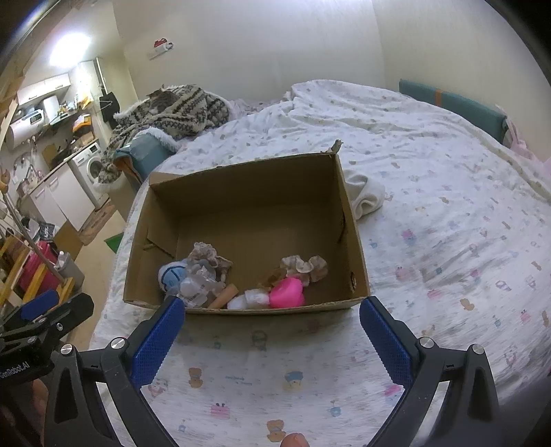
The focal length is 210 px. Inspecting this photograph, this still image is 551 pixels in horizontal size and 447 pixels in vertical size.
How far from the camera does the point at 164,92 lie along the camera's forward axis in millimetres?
732

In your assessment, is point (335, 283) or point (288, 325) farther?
point (335, 283)

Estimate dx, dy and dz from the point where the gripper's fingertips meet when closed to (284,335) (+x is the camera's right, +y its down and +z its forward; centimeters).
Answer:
(1.2, 8.3, 11.3)

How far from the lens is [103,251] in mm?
1379

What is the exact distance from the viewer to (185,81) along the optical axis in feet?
4.070

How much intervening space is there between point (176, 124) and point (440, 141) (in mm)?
1008

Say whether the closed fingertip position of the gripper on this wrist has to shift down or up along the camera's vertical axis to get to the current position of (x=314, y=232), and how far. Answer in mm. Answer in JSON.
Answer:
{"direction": "up", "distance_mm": 46}

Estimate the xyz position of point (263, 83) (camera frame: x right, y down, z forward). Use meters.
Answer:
(-0.080, -1.222, 1.340)

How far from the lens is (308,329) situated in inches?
9.49

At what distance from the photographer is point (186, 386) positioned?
0.204m

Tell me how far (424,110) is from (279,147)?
2.619 feet

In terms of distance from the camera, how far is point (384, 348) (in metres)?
0.074

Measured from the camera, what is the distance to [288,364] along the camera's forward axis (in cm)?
21.1

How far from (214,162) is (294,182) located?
1.553 ft

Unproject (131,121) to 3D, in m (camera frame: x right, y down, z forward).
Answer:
(-0.841, -0.693, 0.900)

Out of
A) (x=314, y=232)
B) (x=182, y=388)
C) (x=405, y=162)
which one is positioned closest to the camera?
(x=182, y=388)

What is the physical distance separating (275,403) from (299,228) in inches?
9.74

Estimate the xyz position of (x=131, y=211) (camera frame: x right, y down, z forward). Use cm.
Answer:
(-41.5, -7.8, 51.5)

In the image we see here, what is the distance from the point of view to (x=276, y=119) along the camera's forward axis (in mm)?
881

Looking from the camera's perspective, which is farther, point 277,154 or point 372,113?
point 372,113

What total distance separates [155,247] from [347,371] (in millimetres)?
311

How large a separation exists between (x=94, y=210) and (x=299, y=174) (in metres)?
3.109

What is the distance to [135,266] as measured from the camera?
0.243 m

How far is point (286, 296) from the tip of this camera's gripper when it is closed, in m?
0.114

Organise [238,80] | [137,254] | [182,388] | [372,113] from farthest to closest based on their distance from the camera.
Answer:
1. [238,80]
2. [372,113]
3. [137,254]
4. [182,388]

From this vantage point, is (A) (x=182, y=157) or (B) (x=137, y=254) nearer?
(B) (x=137, y=254)

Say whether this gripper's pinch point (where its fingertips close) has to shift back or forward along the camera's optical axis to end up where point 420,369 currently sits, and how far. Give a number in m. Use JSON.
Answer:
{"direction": "back", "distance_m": 0.082}
